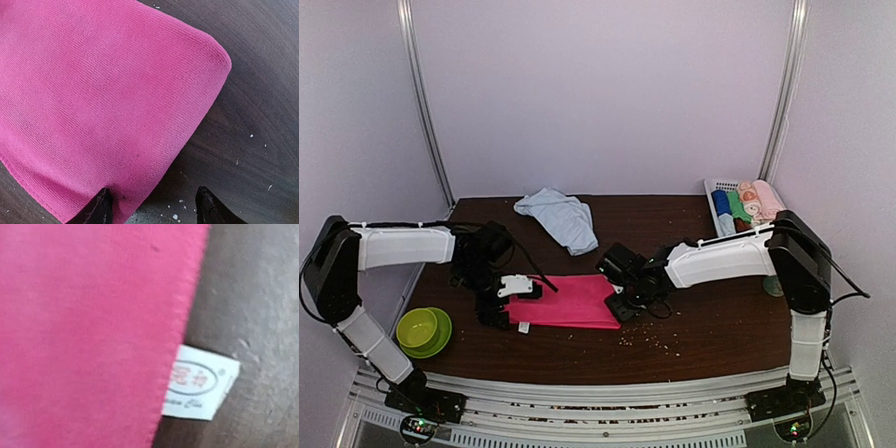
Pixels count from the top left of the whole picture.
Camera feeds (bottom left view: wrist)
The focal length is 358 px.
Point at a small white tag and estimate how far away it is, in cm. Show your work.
Position in the image: (199, 383)
Endpoints: (192, 419), (211, 352)
Span in pixels = √((211 − 192)² + (419 − 352)²) = 70 px
Real span ≈ 2.5 cm
Depth = focal length × real span / span in pixels = 358 × 2.5 / 70 = 12.8 cm
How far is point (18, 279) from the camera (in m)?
0.106
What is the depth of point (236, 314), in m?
0.120
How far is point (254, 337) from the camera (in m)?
0.122
